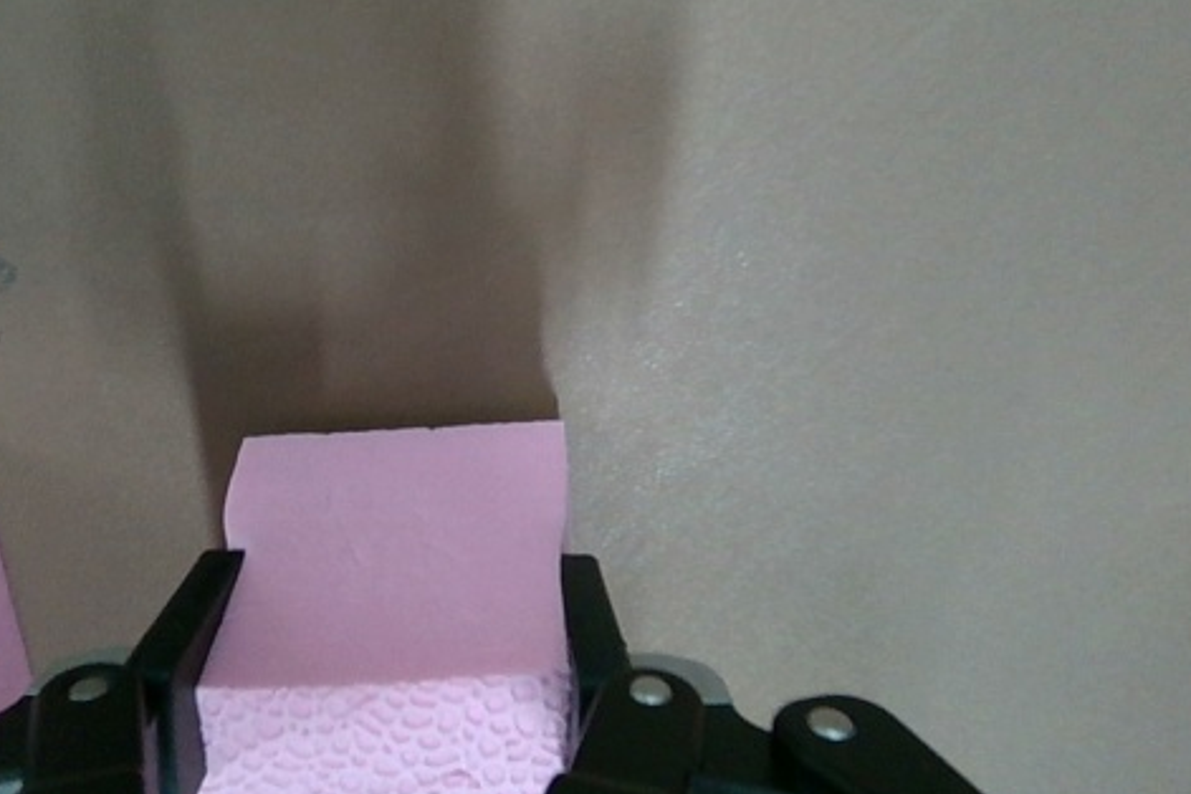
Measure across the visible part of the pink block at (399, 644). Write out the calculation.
True span ≈ 4.9 cm
Opposite edges: (216, 644), (565, 644)
Span in pixels = 565 - 216 = 349 px
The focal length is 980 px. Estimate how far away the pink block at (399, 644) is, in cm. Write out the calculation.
Distance = focal length · true span / span in pixels = 980 · 4.9 / 349 = 13.8 cm
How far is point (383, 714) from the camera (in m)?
0.129
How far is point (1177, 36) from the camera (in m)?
0.156
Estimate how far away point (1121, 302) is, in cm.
17.3
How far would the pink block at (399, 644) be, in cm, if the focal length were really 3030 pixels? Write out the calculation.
Distance = focal length · true span / span in pixels = 3030 · 4.9 / 349 = 42.5 cm
